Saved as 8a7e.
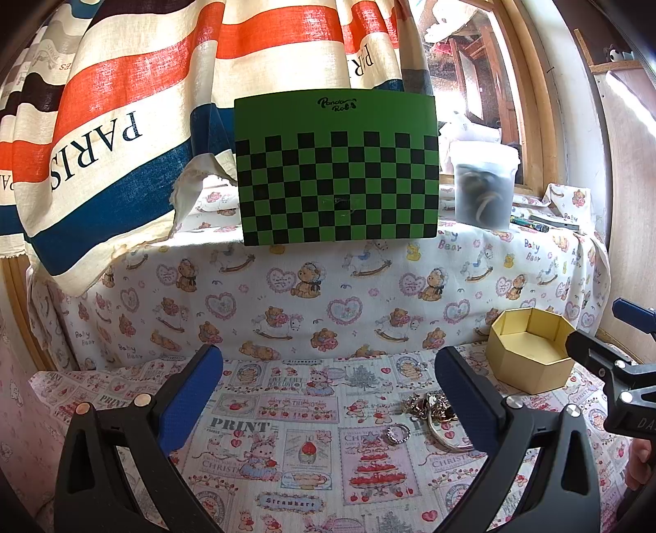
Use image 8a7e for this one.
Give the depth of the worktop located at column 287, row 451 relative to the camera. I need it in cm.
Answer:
15.6 cm.
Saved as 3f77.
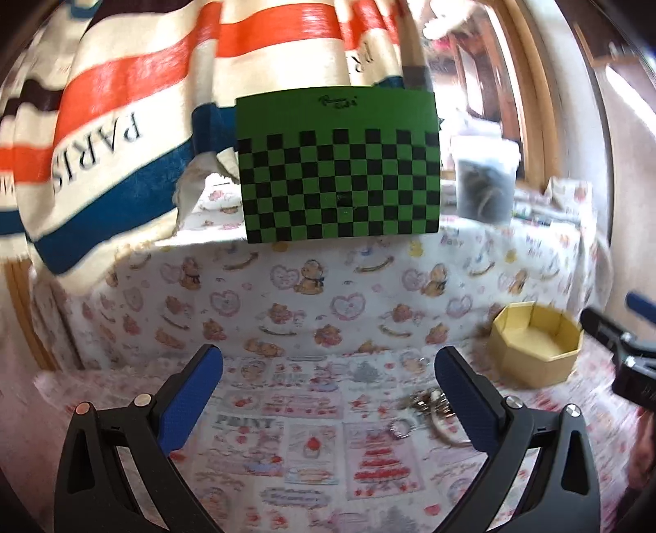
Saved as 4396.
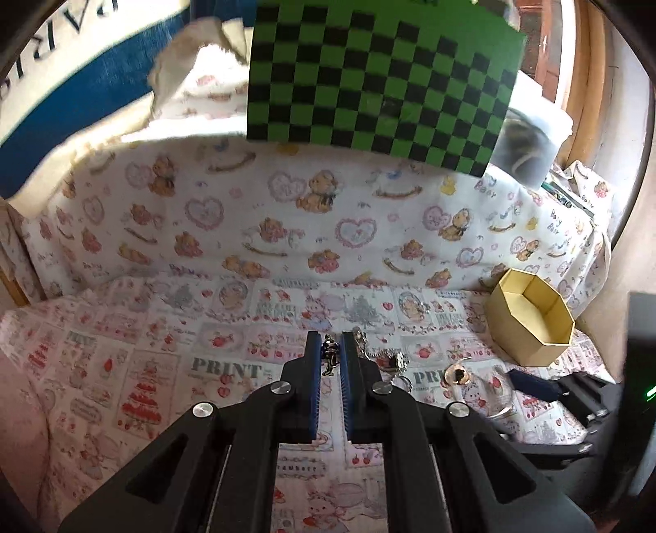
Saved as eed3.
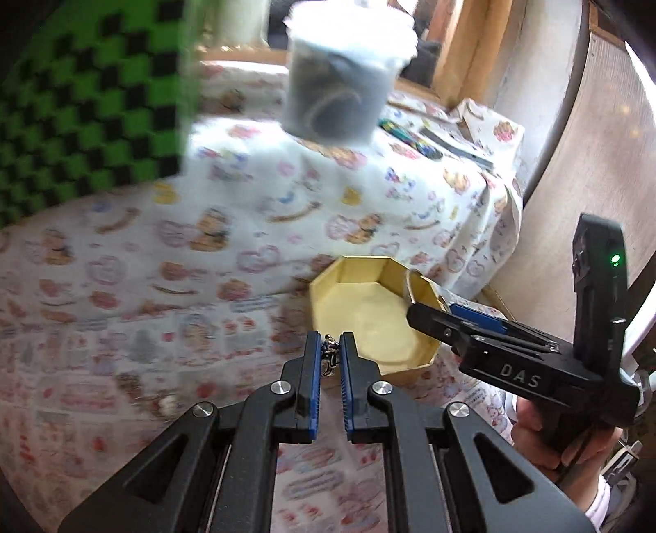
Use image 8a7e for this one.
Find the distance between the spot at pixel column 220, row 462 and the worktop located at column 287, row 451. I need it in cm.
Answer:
5.5 cm.
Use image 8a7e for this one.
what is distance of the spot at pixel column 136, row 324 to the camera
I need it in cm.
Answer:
25.4 cm.
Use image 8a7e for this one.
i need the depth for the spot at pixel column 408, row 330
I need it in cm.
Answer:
27.0 cm.
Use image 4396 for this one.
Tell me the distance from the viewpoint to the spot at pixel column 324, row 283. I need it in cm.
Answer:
24.9 cm.
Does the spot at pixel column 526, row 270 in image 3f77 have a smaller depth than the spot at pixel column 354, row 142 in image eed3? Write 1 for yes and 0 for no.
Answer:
0
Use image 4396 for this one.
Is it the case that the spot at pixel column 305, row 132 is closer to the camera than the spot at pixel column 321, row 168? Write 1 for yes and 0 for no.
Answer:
1
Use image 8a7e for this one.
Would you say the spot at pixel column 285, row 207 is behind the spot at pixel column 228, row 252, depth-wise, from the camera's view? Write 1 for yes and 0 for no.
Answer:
0
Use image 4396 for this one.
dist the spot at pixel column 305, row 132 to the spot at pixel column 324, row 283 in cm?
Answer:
14.8 cm.
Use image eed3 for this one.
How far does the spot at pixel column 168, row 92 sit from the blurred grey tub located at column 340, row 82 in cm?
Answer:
10.7 cm.
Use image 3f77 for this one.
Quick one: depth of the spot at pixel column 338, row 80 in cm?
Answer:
25.4 cm.
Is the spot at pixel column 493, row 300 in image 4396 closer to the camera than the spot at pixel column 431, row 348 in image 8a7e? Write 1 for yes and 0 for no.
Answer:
1
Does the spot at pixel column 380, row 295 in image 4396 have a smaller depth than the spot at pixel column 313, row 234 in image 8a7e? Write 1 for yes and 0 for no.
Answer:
0
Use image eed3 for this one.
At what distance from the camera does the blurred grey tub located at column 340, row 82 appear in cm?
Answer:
12.9 cm.
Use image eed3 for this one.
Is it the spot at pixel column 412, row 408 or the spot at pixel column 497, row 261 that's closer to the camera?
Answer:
The spot at pixel column 412, row 408.
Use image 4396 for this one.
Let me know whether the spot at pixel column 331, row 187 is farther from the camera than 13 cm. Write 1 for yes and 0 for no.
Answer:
1
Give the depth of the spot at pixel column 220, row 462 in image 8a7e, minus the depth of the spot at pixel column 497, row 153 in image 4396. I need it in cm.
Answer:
-6.7 cm.
